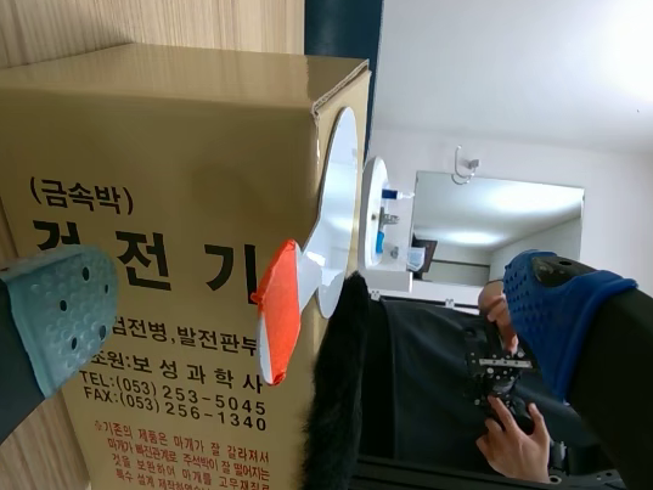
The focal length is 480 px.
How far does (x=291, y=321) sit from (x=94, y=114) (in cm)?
8.1

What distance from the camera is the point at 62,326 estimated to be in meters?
0.096

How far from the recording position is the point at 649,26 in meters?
1.542

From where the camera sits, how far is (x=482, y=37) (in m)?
1.773

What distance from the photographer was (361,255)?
7.877 feet

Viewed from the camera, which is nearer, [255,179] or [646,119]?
[255,179]

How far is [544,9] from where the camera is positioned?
1.561 m

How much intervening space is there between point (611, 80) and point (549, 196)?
0.853 metres

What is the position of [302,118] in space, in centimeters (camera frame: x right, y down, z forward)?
(-0.6, -3.2, 12.2)

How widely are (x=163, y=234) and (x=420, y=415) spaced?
90.0 centimetres

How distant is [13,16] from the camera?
0.156 meters

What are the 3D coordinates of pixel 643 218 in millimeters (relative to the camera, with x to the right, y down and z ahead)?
(1726, -147, 2473)

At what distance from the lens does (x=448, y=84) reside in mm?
2166

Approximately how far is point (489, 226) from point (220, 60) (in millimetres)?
2926

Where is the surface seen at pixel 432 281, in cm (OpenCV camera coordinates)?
(67.7, 23.4, 301.5)

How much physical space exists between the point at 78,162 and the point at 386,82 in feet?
7.425

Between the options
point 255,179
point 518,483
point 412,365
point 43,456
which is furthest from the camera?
point 412,365

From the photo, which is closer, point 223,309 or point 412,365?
point 223,309

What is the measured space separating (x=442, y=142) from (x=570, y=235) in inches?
35.52

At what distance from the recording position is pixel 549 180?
8.491 ft

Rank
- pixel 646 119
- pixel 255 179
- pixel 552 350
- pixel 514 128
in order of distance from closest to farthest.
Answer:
pixel 552 350 → pixel 255 179 → pixel 646 119 → pixel 514 128

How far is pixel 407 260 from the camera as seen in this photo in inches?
103.92

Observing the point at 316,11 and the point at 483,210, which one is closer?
the point at 316,11
